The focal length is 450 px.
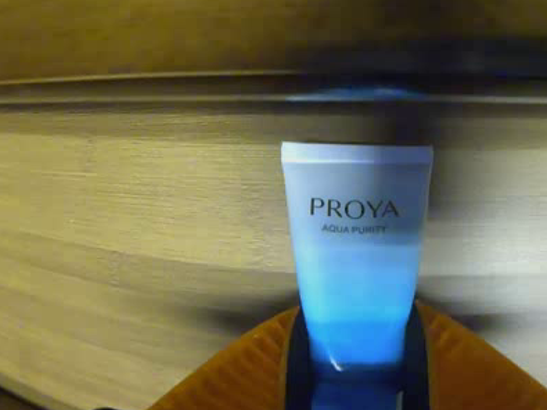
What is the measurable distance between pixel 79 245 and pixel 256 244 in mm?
90

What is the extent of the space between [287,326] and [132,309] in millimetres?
91

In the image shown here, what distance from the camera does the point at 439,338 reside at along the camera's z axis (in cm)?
11.7

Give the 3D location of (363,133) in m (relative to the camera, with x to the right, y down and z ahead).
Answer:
(0.032, -0.029, 0.160)

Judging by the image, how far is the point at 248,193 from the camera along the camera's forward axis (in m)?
0.175

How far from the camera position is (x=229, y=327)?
0.180 meters

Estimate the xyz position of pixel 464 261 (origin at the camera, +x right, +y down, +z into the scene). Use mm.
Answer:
(67, 25, 152)

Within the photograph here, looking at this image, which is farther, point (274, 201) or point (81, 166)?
point (81, 166)

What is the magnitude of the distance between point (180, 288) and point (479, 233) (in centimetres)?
12.1

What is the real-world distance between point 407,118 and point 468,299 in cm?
8.0

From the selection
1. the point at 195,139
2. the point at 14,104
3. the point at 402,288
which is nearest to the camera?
the point at 402,288

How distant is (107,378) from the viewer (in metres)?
0.205

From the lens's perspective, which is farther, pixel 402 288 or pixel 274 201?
pixel 274 201

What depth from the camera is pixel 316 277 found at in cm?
11.9

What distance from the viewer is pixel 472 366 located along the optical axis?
99 mm

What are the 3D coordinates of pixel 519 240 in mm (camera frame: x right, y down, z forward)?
(87, 17, 145)

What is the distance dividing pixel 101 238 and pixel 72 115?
6.8cm

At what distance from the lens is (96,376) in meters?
0.207

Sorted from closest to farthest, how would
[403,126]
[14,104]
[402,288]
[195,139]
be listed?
[402,288] → [403,126] → [195,139] → [14,104]

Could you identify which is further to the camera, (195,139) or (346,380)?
(195,139)

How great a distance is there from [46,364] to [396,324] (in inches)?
7.93

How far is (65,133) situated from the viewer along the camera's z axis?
20.3cm

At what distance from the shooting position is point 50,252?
0.209 metres
